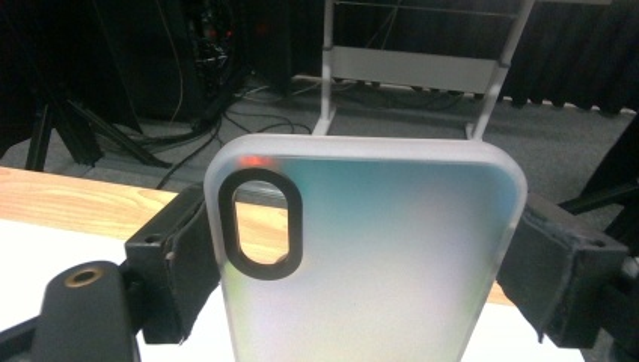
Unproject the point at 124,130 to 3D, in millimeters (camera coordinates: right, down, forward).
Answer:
(-892, -228, 1494)

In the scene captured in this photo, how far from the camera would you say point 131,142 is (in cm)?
138.4

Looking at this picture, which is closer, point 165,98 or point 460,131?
point 165,98

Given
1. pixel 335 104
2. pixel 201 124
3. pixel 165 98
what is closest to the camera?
pixel 165 98

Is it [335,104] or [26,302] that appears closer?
[26,302]

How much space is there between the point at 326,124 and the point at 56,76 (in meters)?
1.123

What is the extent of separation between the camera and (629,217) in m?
1.135

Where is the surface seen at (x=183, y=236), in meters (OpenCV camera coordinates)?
(-0.029, 0.012, 0.069)

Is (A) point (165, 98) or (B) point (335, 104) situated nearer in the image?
(A) point (165, 98)

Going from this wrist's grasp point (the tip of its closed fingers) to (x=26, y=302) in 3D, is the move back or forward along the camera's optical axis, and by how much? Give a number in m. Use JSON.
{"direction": "forward", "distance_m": 0.180}

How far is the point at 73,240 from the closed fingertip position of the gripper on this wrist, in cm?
36.3

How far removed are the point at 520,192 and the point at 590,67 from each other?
89.21 inches

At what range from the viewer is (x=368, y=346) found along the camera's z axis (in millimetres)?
88

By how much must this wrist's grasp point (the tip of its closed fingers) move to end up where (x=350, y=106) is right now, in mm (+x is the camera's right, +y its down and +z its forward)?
(170, -429, 1761)

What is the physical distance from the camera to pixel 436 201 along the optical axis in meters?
0.068

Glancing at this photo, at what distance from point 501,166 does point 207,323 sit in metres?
0.284

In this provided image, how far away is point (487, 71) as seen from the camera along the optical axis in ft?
4.621

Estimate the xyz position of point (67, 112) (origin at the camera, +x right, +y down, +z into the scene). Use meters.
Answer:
(-0.997, -0.269, 1.287)

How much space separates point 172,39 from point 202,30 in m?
0.490

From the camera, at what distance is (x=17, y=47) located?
1097mm

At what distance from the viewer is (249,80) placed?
82.56 inches

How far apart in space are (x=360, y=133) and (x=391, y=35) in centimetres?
53.9

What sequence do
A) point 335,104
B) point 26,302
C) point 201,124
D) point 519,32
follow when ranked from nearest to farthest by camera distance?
point 26,302, point 519,32, point 201,124, point 335,104

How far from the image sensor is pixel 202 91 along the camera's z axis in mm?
1540

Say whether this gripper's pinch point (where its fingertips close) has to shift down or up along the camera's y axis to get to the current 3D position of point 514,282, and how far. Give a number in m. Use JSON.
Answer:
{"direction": "down", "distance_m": 0.019}

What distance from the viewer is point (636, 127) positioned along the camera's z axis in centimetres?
94.8

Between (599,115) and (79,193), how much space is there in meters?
2.440
